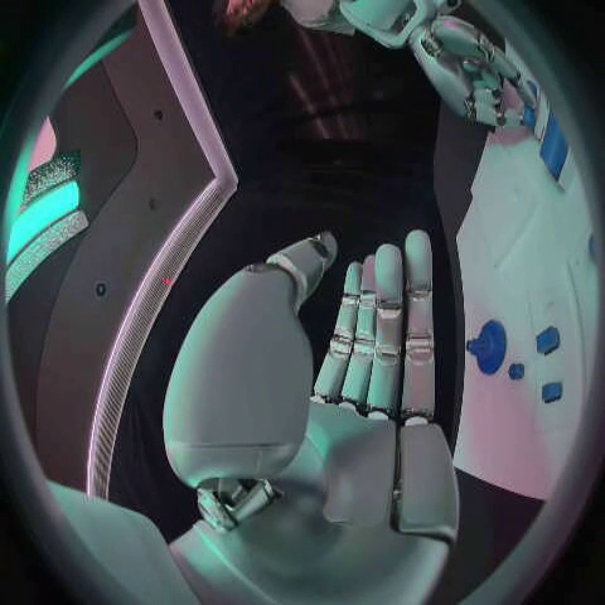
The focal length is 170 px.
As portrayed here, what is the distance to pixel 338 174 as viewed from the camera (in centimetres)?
102.1

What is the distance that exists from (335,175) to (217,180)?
3.345 ft

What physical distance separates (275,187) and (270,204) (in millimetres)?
168

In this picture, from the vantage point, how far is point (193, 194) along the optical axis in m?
1.141

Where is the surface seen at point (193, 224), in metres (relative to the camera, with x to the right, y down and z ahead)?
(-0.906, -0.498, 1.176)

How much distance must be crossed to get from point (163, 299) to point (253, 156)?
1176 mm

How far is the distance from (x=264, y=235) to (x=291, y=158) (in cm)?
55.5

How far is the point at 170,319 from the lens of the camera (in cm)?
100.1

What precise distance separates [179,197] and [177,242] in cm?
29.6

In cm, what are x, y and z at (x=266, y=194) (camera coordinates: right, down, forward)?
(-28.6, -63.9, 117.5)

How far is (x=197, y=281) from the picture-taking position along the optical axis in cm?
105.2

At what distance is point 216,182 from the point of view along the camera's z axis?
49.45 inches

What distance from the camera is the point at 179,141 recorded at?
89.9 centimetres

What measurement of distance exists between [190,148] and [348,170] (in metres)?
1.237

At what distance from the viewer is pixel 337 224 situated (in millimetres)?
873

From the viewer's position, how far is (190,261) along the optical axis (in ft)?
3.811

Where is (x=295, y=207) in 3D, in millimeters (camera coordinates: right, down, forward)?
(-59, -476, 1024)

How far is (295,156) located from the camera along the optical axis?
1097 millimetres
